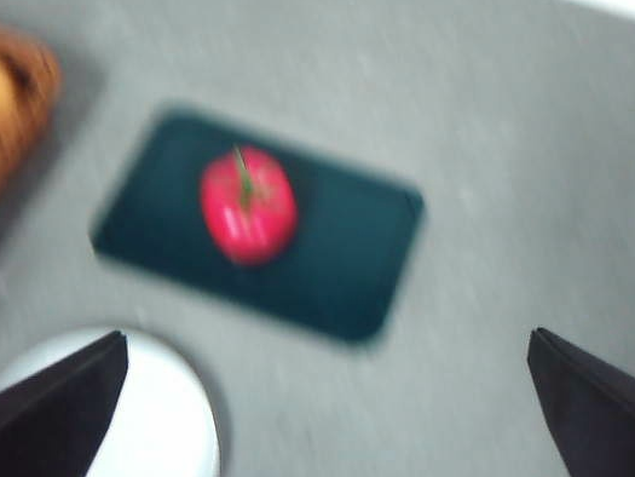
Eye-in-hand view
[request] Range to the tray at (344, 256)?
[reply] Somewhere near 48.4 cm.
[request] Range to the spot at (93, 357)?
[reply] Somewhere near 11.0 cm.
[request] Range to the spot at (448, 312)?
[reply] Somewhere near 47.8 cm.
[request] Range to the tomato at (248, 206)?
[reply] Somewhere near 42.4 cm.
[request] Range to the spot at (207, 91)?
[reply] Somewhere near 52.9 cm.
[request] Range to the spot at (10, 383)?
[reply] Somewhere near 42.8 cm.
